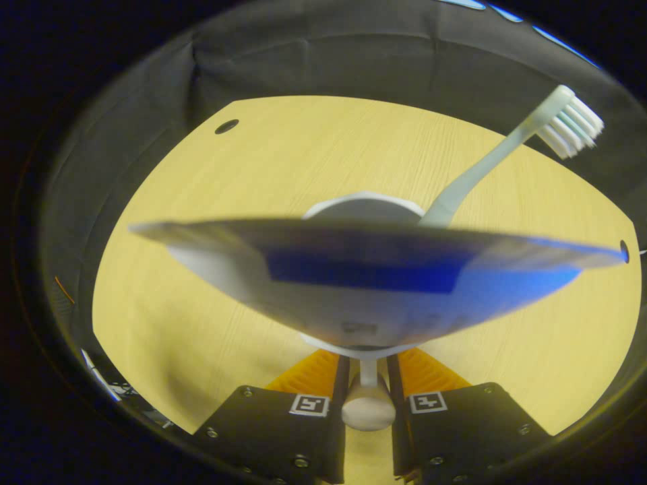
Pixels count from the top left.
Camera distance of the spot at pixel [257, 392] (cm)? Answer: I'd estimate 7.0 centimeters.
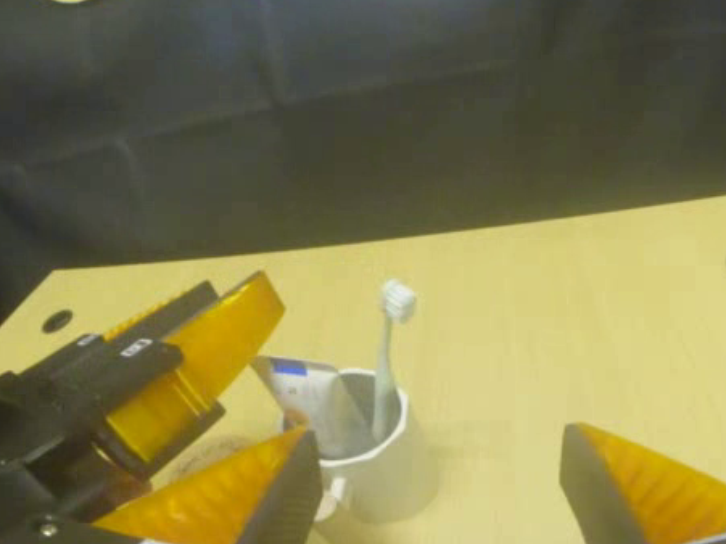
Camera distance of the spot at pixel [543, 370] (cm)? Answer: I'd estimate 38.5 centimeters.
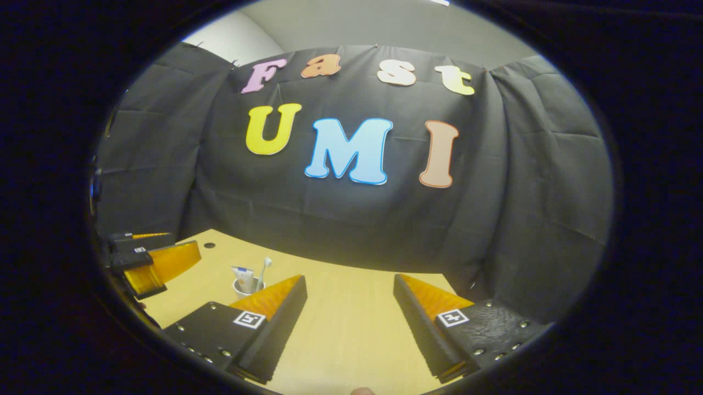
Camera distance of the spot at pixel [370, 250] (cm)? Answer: I'd estimate 75.4 centimeters.
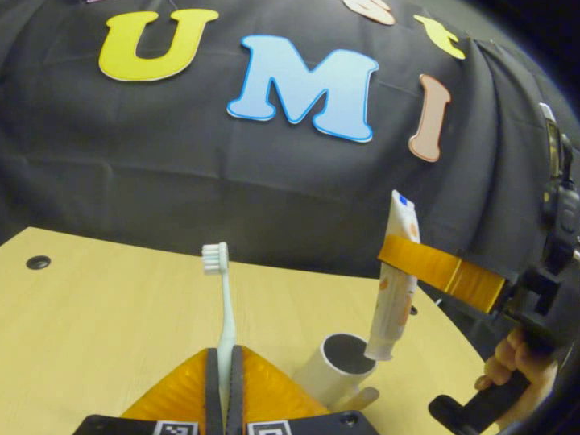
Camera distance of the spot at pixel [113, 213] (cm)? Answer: I'd estimate 67.8 centimeters.
